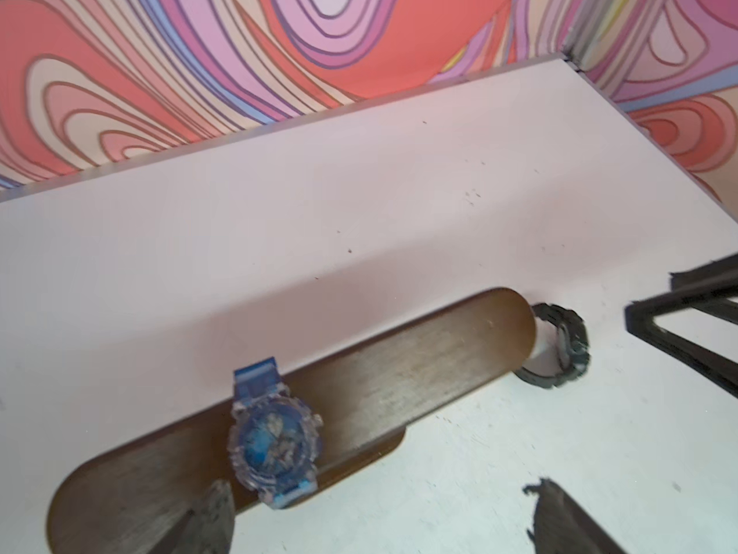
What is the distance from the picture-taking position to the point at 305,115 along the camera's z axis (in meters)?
0.545

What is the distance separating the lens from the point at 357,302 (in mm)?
394

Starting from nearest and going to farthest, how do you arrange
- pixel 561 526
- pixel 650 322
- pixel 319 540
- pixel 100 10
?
pixel 561 526, pixel 650 322, pixel 319 540, pixel 100 10

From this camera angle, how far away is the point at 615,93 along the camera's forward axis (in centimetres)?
67.0

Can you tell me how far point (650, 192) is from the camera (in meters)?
0.510

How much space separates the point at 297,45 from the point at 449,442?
0.454 m

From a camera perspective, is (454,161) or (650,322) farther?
(454,161)

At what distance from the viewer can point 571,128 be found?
1.848 feet

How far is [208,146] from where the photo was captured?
48.8cm

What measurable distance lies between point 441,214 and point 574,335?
7.57 inches

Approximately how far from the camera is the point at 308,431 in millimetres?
170

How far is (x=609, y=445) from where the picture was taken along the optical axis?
0.343 meters

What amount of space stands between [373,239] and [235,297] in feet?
0.514

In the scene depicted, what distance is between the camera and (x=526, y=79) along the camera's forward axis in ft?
2.018

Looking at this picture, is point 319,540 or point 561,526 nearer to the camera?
point 561,526

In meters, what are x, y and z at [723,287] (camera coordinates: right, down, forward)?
(0.175, 0.005, 0.187)

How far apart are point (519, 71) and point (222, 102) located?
0.457 meters

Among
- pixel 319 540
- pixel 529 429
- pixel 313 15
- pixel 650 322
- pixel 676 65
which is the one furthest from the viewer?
pixel 676 65

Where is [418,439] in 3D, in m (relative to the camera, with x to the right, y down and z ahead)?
(0.043, 0.132, 0.333)

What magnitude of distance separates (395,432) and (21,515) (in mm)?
293

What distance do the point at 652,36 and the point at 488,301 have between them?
634 mm

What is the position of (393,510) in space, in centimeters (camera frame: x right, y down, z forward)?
(2.0, 17.3, 30.5)

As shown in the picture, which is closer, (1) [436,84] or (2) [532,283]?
(2) [532,283]
